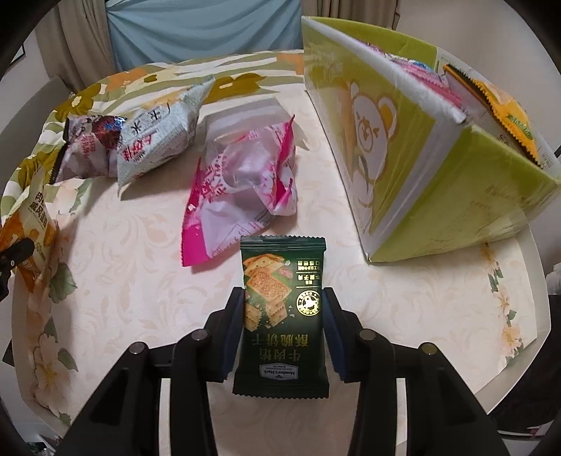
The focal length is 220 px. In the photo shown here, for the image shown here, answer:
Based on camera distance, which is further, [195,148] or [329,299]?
[195,148]

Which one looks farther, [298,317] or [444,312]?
[444,312]

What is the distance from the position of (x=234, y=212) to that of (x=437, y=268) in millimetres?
169

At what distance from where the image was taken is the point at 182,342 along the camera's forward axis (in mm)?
68

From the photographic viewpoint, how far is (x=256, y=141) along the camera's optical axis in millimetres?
149

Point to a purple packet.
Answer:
[84,150]

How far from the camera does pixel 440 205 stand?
0.078 metres

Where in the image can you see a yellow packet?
(505, 115)

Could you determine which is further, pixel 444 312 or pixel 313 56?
pixel 313 56

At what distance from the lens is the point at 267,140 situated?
14.9 centimetres

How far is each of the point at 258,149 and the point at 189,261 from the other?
9.2 cm

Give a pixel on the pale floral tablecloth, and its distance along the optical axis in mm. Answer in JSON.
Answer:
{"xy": [140, 298], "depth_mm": 129}

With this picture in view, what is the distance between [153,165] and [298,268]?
15.7 cm

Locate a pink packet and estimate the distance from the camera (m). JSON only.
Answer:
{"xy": [245, 185], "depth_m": 0.141}

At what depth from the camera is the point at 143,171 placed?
163 mm

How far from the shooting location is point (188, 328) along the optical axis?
123 millimetres

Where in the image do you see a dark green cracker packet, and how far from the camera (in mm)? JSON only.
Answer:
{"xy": [282, 316], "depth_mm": 104}

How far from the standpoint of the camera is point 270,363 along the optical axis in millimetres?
95

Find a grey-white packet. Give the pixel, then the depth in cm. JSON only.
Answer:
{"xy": [158, 132], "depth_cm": 13.9}

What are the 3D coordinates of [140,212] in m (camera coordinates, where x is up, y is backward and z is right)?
(0.022, -0.163, -0.126)

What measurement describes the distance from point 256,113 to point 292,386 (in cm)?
21.7

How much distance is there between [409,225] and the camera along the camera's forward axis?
9.8cm

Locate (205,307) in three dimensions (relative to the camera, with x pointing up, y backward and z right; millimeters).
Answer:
(-47, -131, -50)
